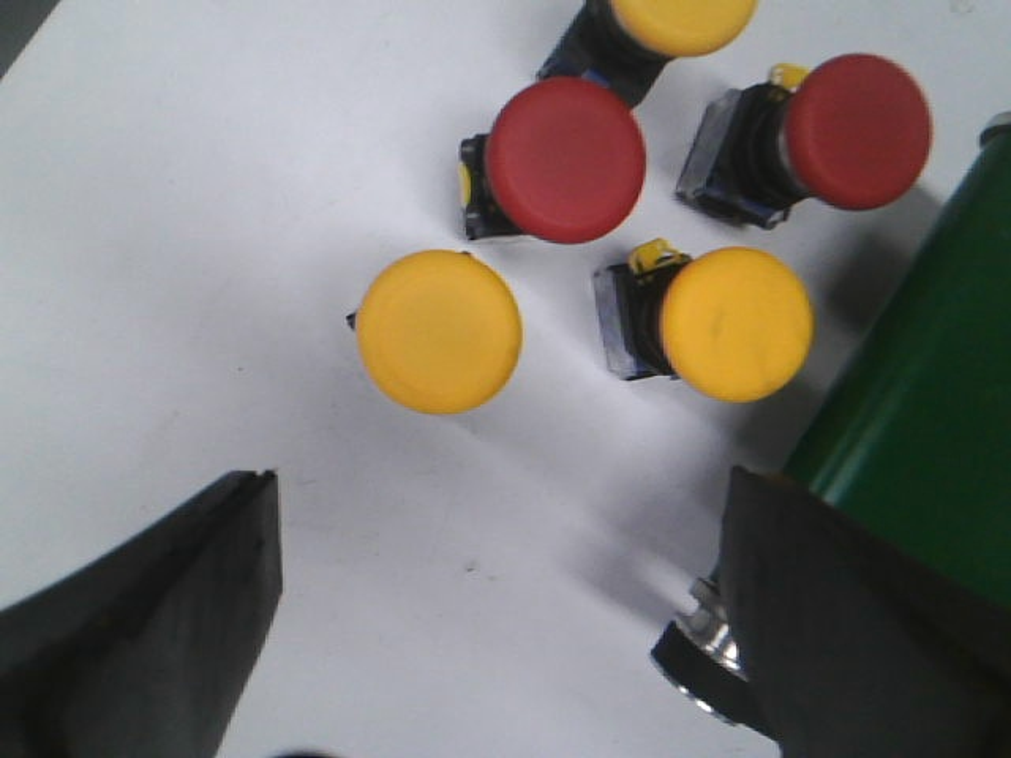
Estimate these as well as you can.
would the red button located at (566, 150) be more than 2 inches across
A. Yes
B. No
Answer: B
